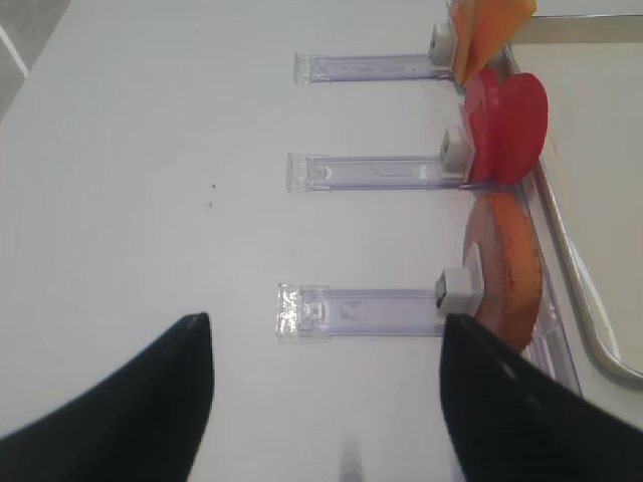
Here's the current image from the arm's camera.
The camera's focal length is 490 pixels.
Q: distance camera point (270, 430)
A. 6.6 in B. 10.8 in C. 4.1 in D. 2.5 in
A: B
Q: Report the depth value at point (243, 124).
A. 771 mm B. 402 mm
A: B
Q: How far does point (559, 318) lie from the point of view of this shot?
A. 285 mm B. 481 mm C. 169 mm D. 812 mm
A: A
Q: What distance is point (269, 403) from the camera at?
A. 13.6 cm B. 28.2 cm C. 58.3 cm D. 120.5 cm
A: B
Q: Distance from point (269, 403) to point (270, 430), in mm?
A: 14 mm
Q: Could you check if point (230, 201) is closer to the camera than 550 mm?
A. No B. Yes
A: B
